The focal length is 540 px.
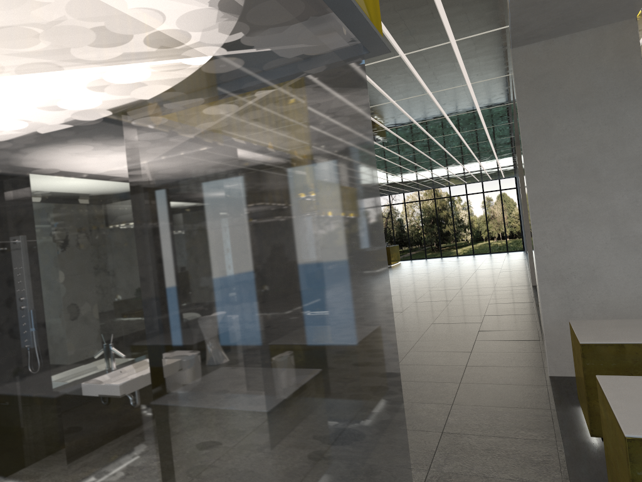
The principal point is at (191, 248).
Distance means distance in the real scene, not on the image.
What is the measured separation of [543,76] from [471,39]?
1.62 m

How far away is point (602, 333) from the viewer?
20.5ft

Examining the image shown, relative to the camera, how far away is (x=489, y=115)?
1670cm

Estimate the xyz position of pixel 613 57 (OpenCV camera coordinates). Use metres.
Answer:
(6.38, -2.89, 8.07)

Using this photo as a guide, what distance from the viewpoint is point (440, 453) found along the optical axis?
6173 millimetres

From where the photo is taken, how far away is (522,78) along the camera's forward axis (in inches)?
342

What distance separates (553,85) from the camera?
334 inches

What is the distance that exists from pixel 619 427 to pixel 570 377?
19.2 feet

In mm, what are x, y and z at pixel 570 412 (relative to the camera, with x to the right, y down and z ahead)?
(4963, 2137, 7002)

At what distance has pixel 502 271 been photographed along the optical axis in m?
27.4

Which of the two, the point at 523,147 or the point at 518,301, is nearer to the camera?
the point at 523,147

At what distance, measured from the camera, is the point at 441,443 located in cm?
646

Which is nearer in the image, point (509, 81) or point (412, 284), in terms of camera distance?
point (509, 81)

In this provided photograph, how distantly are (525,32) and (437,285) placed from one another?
1757cm

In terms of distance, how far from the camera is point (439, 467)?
5802 millimetres

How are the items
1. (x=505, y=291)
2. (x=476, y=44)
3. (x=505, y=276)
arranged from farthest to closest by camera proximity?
(x=505, y=276) → (x=505, y=291) → (x=476, y=44)

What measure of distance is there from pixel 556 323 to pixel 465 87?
680cm

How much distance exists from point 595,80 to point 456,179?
110 ft

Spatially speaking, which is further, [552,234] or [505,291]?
[505,291]

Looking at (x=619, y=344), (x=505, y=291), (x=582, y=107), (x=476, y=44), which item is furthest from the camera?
(x=505, y=291)

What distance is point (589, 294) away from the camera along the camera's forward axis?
8.38 m

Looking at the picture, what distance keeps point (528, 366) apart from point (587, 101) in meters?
4.48

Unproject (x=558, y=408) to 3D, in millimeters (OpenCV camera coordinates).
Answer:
(4948, 2141, 7207)
